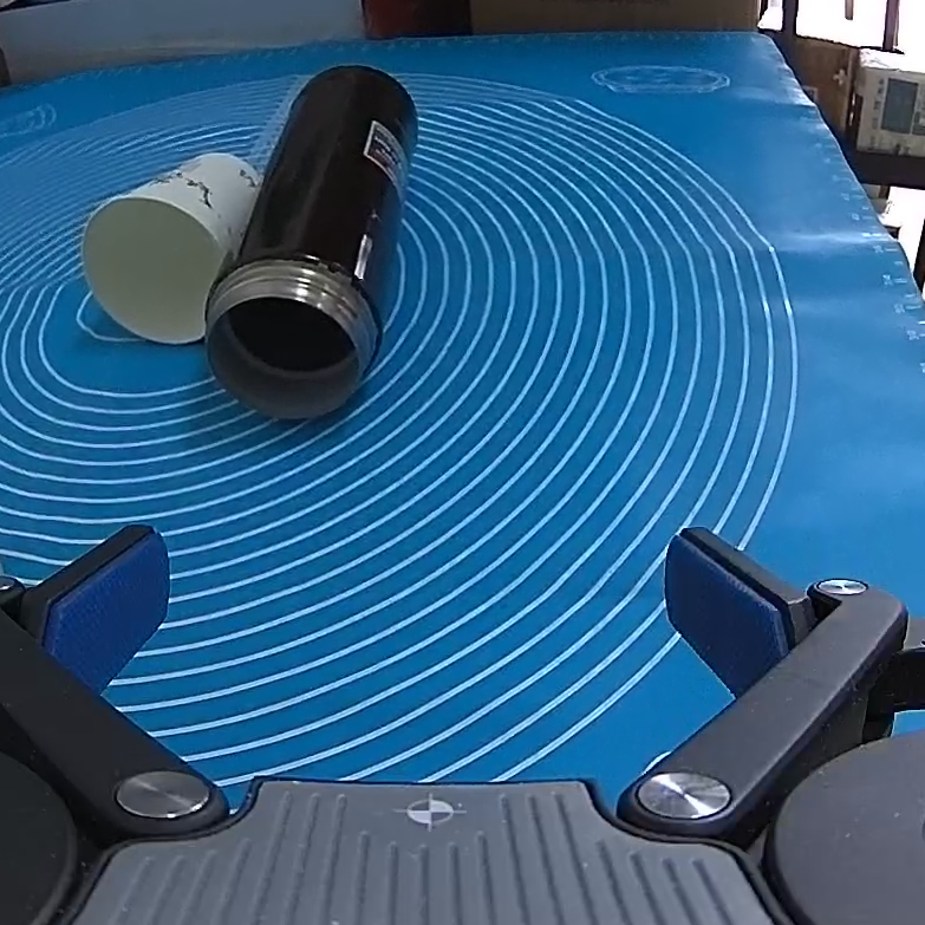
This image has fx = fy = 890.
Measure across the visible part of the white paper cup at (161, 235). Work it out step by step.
Physical size ≈ 7.8 cm
Edge pixels: (126, 329), (191, 160)
Size in the image = √((191 − 126)² + (329 − 160)²) = 181 px
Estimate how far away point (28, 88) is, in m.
0.682
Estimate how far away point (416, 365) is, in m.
0.337
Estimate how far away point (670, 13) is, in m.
0.641
